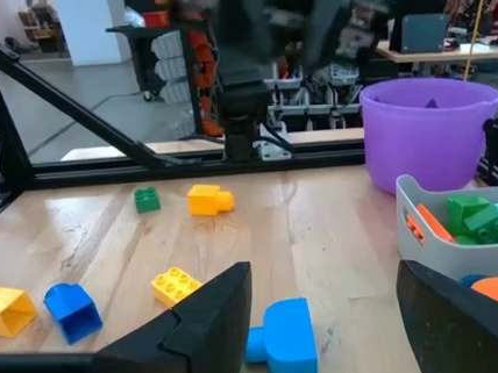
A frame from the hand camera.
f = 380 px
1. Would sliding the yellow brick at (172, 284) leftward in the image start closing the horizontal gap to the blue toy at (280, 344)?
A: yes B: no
B
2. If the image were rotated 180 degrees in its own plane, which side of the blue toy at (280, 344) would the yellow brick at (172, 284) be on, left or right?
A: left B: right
B
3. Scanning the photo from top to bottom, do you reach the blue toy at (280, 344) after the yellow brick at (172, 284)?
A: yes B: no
A
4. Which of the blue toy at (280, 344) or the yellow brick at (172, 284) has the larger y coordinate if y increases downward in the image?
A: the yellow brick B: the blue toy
B
